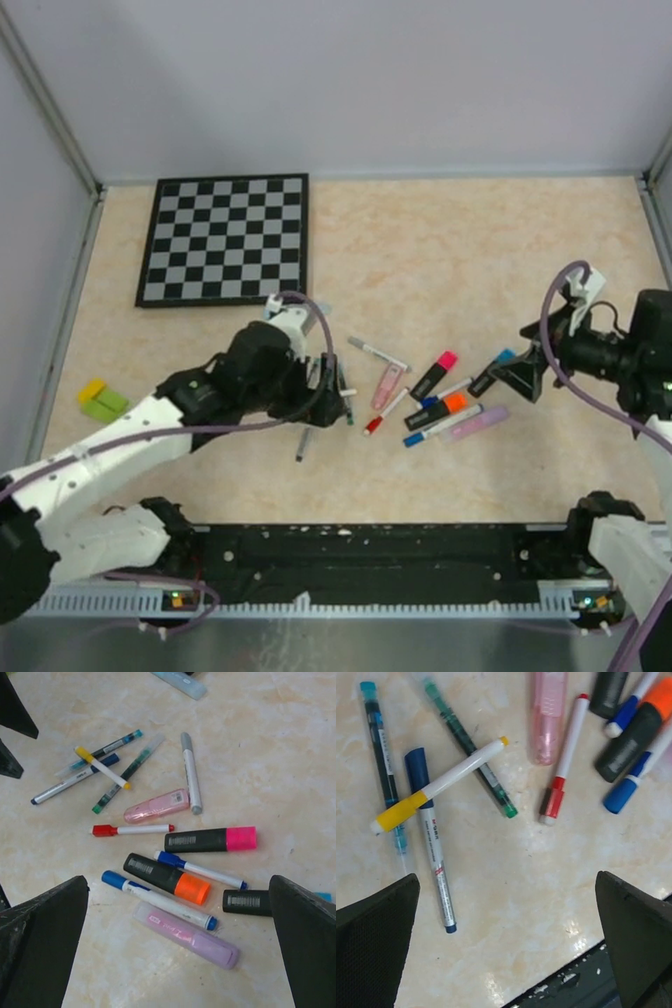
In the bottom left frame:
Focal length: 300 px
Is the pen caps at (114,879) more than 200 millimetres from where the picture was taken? Yes
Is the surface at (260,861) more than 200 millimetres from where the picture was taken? Yes
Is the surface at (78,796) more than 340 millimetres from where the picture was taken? Yes
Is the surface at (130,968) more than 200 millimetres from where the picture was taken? Yes
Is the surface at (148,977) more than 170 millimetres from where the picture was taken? Yes
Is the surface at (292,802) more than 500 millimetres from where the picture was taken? No
